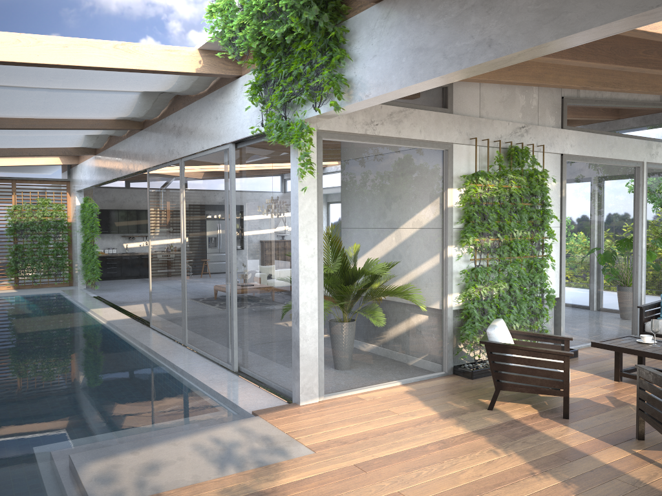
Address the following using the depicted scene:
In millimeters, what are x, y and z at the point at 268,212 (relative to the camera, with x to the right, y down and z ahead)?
(-671, -386, 6167)

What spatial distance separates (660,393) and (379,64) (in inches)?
125

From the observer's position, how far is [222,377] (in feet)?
21.8

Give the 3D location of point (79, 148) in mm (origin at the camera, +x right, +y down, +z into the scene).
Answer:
(-5858, -2309, 13338)

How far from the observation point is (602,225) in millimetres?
8176

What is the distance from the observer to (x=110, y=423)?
209 inches

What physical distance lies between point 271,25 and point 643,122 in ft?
21.2

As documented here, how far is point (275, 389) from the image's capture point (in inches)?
241

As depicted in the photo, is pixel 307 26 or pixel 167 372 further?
pixel 167 372

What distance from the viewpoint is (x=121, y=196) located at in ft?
62.9

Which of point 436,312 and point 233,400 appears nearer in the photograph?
point 233,400

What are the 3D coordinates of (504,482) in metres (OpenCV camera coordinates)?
(1.16, 1.57, 3.84)

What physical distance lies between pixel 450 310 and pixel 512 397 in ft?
4.04

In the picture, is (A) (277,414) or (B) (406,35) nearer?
(B) (406,35)

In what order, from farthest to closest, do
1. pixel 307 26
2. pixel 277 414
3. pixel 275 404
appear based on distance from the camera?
pixel 275 404 > pixel 277 414 > pixel 307 26

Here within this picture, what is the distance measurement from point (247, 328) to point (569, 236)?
4482 mm

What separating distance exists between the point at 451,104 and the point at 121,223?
14.9m

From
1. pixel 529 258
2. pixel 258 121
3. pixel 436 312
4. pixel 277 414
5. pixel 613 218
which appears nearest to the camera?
pixel 277 414

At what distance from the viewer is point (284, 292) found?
590cm

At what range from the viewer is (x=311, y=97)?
196 inches

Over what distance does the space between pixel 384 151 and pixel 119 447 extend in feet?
12.3

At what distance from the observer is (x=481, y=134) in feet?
22.0

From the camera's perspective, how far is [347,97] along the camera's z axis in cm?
468
